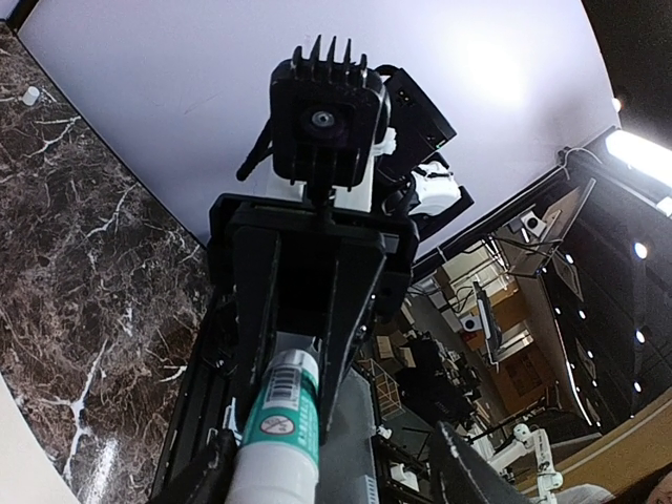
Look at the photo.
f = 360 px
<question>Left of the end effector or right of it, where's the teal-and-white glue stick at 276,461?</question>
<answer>Left.</answer>
